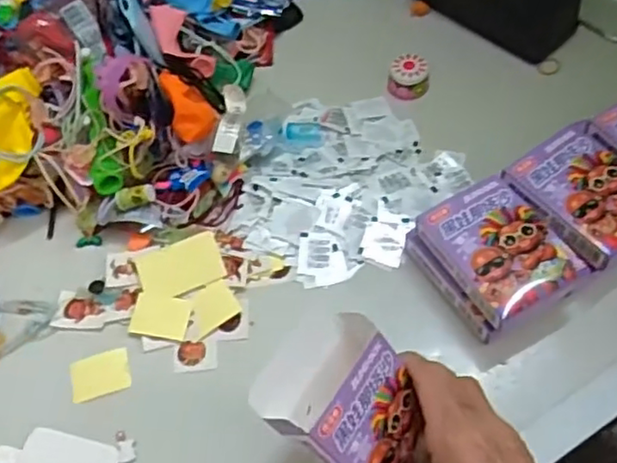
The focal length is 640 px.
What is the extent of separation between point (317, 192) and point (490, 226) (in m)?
0.133

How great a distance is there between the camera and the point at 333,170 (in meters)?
0.498

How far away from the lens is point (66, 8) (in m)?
0.510

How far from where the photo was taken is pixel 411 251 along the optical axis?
462mm

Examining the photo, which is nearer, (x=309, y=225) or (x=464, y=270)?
(x=464, y=270)

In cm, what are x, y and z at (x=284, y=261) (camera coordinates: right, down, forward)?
(-1.8, 2.2, 46.9)

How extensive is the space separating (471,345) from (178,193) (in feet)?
0.796

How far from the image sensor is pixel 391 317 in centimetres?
44.6

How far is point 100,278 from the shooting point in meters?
0.475

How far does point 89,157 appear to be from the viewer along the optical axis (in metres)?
0.486

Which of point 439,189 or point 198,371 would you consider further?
point 439,189

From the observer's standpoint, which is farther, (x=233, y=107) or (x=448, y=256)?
(x=233, y=107)

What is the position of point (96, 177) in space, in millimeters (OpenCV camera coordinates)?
(-161, -41, 483)

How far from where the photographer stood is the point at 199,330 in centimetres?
44.6

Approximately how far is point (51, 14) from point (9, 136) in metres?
0.110

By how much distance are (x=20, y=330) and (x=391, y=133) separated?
1.050 feet

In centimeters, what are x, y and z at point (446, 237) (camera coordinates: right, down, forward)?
(9.0, 0.4, 42.4)

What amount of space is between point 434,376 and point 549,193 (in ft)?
0.537

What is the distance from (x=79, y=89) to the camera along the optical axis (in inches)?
19.40

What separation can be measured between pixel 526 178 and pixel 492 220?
0.045 meters

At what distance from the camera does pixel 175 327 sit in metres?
0.448
